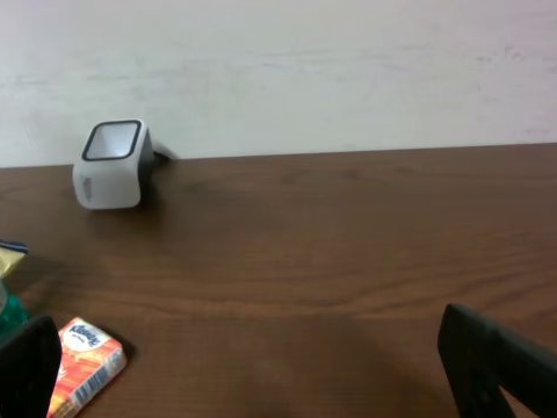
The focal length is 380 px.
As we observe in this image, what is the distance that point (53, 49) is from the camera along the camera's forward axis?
0.52 m

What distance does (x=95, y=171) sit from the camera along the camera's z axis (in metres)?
0.45

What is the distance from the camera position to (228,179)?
0.54m

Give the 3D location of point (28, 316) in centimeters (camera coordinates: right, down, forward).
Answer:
(-22.9, 9.8, 32.2)

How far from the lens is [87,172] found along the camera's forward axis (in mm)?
452

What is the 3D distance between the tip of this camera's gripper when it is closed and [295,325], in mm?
229

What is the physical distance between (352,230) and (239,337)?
183 millimetres

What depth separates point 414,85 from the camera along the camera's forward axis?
0.55 meters

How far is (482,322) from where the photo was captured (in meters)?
0.08

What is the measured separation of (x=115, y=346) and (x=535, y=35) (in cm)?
60.6

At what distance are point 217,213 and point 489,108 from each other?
41.3 centimetres

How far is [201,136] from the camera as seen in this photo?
58.7 centimetres

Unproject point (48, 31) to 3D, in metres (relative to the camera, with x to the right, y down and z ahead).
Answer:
(-0.332, -0.256, 0.508)

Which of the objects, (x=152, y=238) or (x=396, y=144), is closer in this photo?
(x=152, y=238)

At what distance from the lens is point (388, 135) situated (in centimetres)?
58.3

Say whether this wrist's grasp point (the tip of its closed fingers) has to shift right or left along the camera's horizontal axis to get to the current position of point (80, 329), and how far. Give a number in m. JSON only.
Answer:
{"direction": "left", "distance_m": 0.143}

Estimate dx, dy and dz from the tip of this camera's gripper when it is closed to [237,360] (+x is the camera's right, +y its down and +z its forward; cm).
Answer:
(-2.2, 8.1, 19.1)

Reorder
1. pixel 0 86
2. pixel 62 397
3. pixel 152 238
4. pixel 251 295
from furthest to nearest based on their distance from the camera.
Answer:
pixel 0 86 > pixel 152 238 > pixel 251 295 > pixel 62 397

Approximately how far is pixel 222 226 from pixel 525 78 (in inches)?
17.96

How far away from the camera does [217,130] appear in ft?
1.91

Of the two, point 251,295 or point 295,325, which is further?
point 251,295

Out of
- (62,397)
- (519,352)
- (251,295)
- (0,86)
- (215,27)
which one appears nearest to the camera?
(519,352)

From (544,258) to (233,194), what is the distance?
0.34 meters

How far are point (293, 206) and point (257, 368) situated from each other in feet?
0.76

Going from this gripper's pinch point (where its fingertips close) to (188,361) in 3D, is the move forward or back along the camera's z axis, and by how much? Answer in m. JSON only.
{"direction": "forward", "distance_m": 0.190}

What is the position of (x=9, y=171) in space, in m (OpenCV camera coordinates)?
(-0.463, -0.065, 0.603)

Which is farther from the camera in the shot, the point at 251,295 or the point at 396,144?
the point at 396,144
